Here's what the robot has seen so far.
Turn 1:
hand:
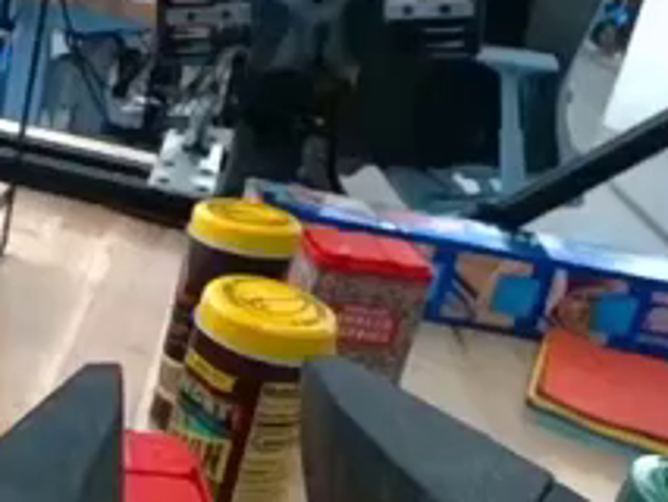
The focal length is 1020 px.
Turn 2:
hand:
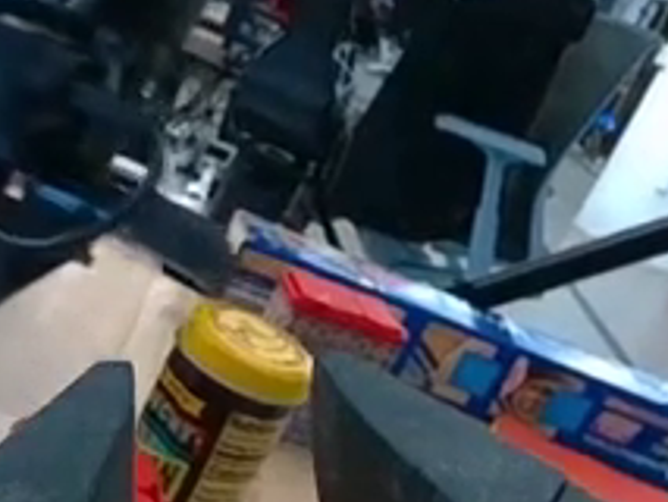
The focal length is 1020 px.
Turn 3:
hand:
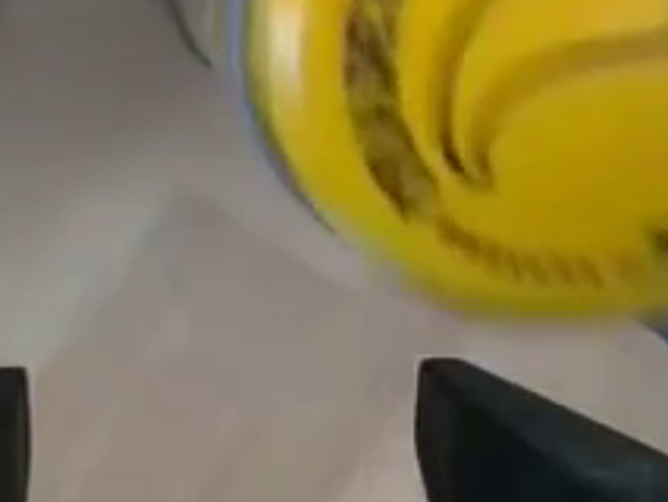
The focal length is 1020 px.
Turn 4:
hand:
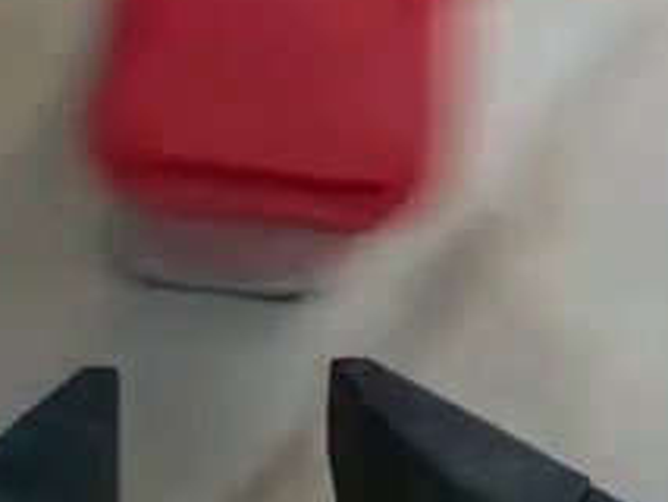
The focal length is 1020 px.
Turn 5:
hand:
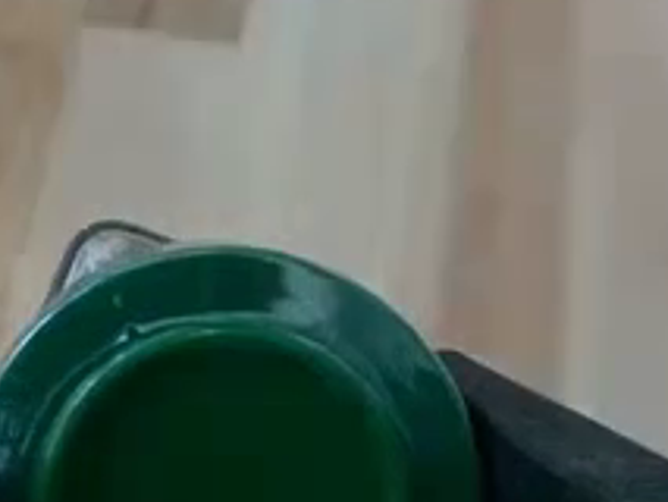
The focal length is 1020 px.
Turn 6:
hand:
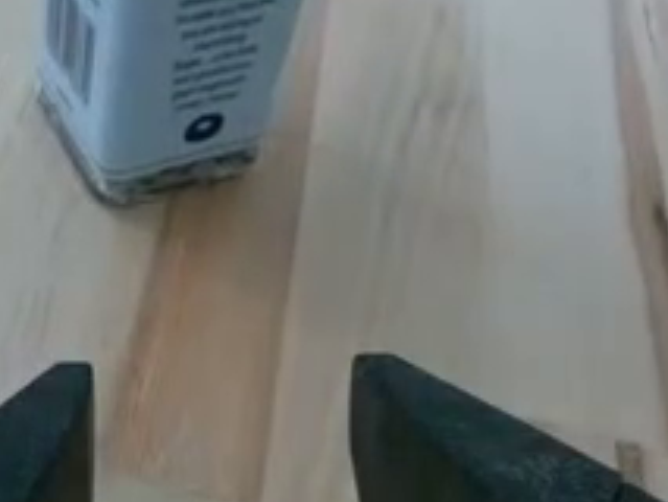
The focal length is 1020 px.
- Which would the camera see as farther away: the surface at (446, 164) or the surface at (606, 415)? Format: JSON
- {"answer": "surface at (446, 164)"}
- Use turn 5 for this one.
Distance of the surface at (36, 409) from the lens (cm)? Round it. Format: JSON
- {"answer_cm": 8}
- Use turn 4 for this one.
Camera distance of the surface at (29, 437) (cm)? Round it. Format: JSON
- {"answer_cm": 8}
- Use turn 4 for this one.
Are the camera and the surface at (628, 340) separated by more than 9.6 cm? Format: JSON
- {"answer": true}
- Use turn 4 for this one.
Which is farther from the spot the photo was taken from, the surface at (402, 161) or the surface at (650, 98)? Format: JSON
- {"answer": "surface at (650, 98)"}
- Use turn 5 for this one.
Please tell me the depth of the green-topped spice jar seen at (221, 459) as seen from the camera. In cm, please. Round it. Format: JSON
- {"answer_cm": 8}
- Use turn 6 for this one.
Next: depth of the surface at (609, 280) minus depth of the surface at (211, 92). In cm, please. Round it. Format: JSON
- {"answer_cm": 4}
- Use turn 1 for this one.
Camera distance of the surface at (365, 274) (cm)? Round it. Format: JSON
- {"answer_cm": 52}
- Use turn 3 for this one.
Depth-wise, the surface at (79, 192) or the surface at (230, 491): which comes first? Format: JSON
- {"answer": "surface at (79, 192)"}
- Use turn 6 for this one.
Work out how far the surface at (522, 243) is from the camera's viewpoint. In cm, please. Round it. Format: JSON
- {"answer_cm": 25}
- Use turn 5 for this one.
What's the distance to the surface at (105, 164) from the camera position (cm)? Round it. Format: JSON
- {"answer_cm": 26}
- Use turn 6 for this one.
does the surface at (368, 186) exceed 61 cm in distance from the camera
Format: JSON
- {"answer": false}
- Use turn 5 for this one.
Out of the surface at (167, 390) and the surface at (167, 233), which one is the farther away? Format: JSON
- {"answer": "surface at (167, 233)"}
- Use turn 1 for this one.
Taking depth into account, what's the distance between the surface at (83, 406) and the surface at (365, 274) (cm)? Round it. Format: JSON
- {"answer_cm": 43}
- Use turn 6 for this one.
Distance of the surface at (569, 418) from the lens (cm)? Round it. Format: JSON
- {"answer_cm": 22}
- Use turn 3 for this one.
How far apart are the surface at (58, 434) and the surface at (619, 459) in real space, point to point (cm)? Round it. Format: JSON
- {"answer_cm": 15}
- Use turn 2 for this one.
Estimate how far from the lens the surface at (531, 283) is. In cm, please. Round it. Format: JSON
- {"answer_cm": 80}
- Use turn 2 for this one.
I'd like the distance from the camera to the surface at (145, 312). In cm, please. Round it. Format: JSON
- {"answer_cm": 63}
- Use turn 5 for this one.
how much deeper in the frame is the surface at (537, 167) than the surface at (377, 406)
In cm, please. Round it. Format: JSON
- {"answer_cm": 19}
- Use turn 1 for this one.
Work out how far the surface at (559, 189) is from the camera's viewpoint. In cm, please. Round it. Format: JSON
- {"answer_cm": 78}
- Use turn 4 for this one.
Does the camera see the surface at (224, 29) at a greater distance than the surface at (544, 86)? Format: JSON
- {"answer": false}
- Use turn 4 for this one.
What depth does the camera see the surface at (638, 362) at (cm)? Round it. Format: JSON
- {"answer_cm": 22}
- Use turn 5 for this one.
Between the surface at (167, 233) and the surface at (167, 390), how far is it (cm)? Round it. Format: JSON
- {"answer_cm": 18}
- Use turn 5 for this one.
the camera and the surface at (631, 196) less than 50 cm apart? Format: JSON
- {"answer": true}
